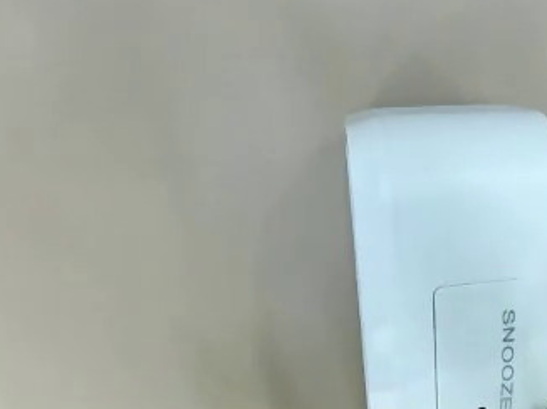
<question>How far do you reckon the spot at [249, 0] is from the spot at [12, 163], in m?</question>
<answer>0.107 metres.</answer>
<question>Could you estimate how far the spot at [257, 406] is from the camera, in m?</question>
<answer>0.222 metres.</answer>
<question>Measure the spot at [531, 71] to the spot at [257, 406], straight line. Give it in m.</question>
<answer>0.155 metres.</answer>
<question>Estimate the camera's range to the spot at [312, 302]. Give it in m.</question>
<answer>0.209 metres.</answer>
<question>Need depth of the spot at [329, 44] from the camera. Give it in m.</question>
<answer>0.190 metres.</answer>
<question>Which is the more distant of the spot at [531, 71] and the spot at [12, 163]?</question>
<answer>The spot at [12, 163].</answer>
<question>Give me the range from the camera to the spot at [249, 0]. Give it in m.</question>
<answer>0.191 metres.</answer>
<question>At what distance from the camera does the spot at [106, 7] appear, in m?</question>
<answer>0.199 metres.</answer>
